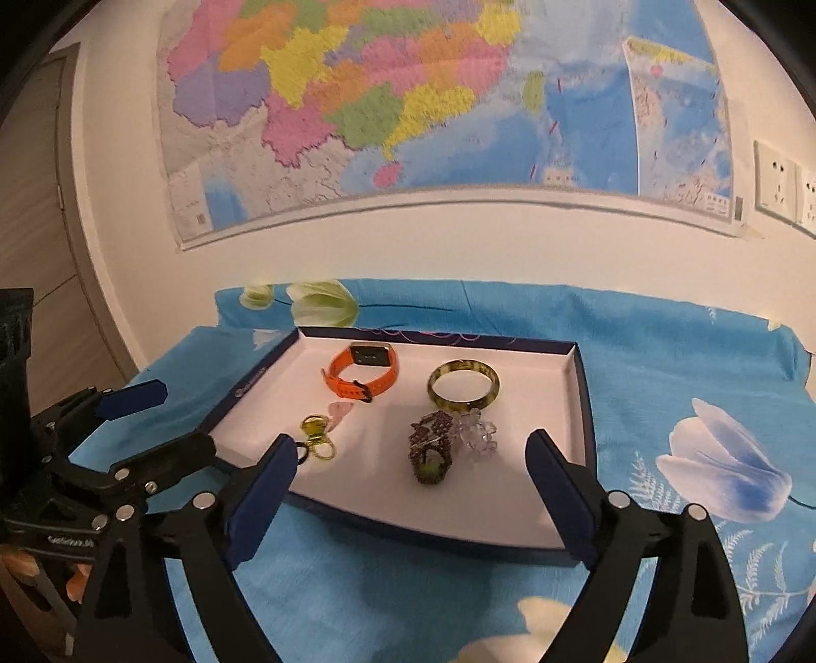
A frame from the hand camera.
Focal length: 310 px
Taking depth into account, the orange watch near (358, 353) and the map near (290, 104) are 0.338 m apart.
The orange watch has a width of 0.068 m.
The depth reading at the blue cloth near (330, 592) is 0.136 m.
